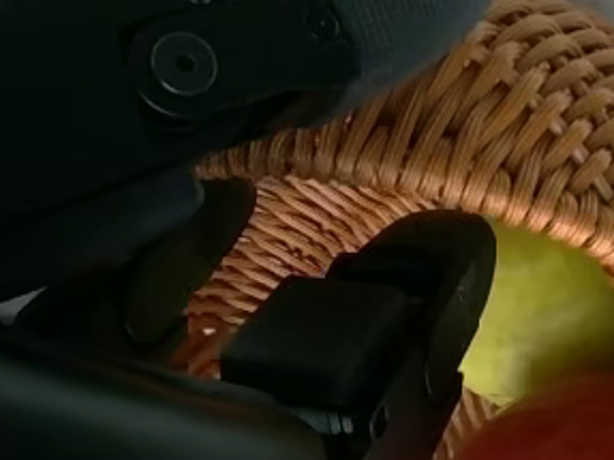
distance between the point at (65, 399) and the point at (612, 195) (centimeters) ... 10.1
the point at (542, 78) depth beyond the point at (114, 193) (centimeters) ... 5.5
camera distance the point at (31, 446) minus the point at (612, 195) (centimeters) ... -7.1
